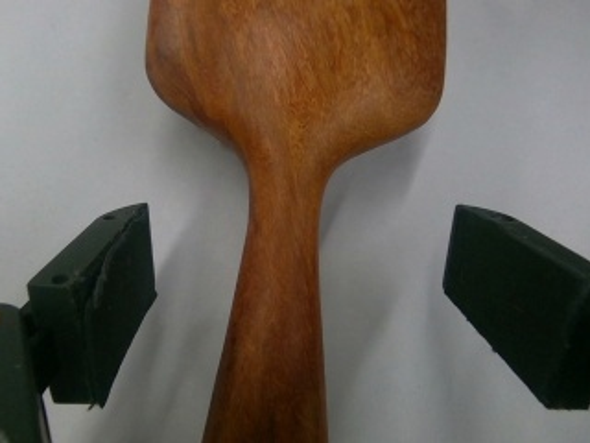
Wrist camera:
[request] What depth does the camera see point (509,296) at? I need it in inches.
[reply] 3.1 in
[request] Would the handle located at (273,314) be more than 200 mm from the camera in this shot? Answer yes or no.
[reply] No
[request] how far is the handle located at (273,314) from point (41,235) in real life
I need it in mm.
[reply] 75 mm
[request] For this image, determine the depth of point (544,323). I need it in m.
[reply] 0.072 m
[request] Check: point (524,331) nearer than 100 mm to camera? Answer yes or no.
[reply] Yes
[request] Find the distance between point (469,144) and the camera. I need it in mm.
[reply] 145 mm
